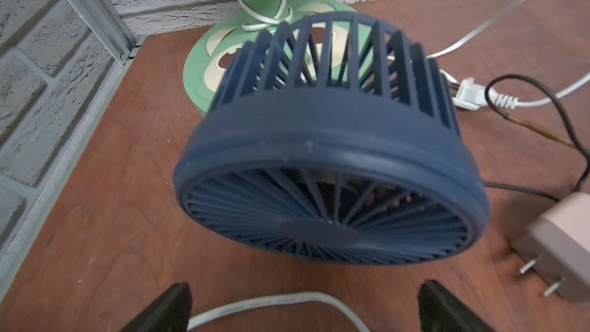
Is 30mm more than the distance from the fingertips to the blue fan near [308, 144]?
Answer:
No
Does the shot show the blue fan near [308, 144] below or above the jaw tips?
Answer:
Above
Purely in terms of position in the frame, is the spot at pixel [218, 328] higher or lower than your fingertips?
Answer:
Lower
